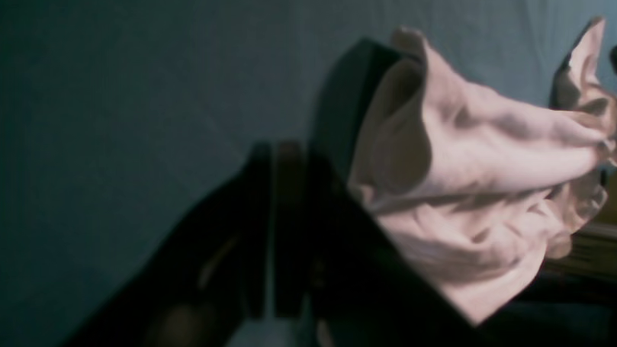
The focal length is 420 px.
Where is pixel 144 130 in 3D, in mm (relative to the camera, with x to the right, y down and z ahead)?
(-59, -15, 149)

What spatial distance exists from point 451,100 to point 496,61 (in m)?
0.144

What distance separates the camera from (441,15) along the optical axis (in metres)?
0.285

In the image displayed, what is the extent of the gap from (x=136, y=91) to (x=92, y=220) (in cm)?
4.7

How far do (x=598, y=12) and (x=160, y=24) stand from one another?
59.2 centimetres

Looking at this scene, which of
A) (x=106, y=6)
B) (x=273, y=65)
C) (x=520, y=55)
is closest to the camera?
(x=106, y=6)

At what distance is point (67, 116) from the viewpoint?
0.129 metres

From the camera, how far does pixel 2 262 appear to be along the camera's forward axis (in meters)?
0.120

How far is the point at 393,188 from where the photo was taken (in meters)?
0.235

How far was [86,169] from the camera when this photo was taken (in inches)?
5.33

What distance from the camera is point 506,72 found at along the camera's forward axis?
0.376m

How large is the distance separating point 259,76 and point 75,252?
10.2cm

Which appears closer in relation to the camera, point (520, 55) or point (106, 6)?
point (106, 6)

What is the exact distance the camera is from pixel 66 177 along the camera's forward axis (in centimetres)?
13.1

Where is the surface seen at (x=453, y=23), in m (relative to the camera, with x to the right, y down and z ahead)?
(0.098, -0.102, 0.297)

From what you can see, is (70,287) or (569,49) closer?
(70,287)

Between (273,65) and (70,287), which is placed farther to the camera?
(273,65)

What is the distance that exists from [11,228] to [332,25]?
16.3 centimetres

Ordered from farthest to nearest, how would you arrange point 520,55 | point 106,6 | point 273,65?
point 520,55
point 273,65
point 106,6

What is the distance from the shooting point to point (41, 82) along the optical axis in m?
0.123

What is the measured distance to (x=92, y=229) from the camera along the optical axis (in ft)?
0.456

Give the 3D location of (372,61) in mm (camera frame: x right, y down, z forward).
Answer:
(35, -62, 239)

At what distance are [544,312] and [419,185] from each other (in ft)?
3.335
